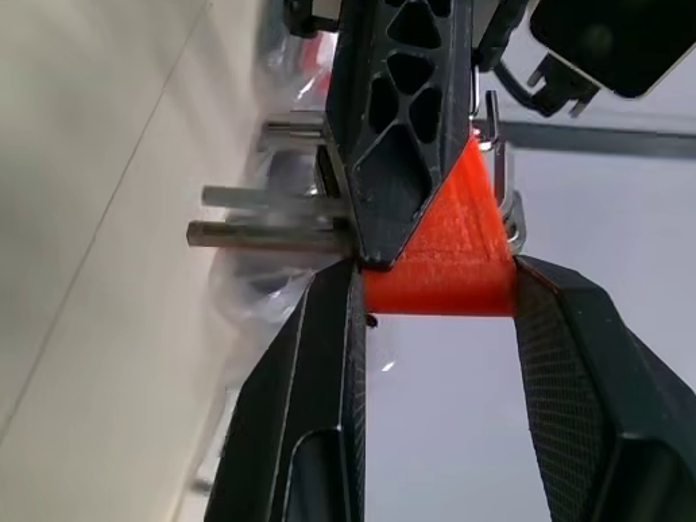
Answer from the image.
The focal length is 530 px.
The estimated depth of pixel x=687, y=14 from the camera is 13 centimeters.
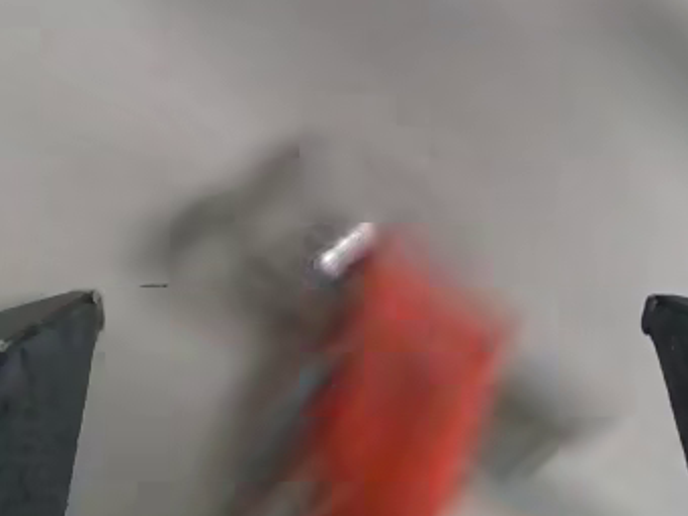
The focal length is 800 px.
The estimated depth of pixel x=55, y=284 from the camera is 10 centimeters.
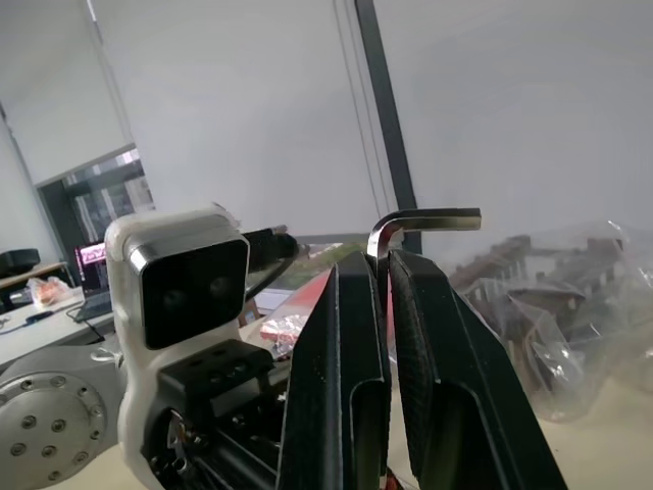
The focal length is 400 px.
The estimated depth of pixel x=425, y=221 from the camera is 10 centimeters.
